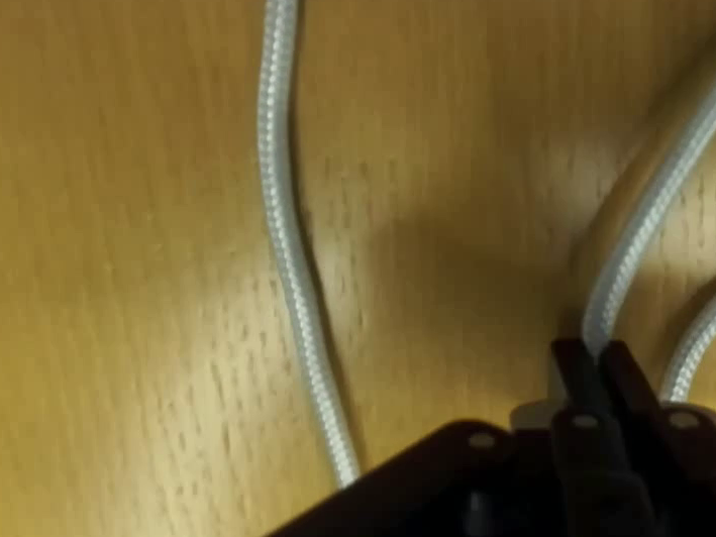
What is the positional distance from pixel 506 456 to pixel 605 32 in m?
0.092

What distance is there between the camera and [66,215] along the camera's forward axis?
0.576 feet

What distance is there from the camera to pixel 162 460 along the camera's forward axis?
0.190m

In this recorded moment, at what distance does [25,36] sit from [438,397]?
0.389ft

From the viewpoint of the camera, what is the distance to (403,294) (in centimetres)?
17.1

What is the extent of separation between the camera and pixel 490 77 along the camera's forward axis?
15.6cm

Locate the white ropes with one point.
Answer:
(275, 124)

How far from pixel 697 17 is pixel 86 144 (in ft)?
0.436

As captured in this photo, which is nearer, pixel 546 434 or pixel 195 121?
pixel 546 434

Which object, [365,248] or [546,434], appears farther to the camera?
[365,248]

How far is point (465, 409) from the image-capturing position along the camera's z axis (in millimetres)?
177

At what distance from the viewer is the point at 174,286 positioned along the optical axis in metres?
0.177

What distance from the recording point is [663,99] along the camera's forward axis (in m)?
0.153

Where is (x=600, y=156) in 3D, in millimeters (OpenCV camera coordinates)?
(53, -25, 158)

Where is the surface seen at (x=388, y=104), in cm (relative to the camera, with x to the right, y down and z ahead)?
(0.7, -3.5, 16.0)

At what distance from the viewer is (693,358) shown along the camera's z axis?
164mm

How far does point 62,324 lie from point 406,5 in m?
0.107

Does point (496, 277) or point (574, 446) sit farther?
point (496, 277)
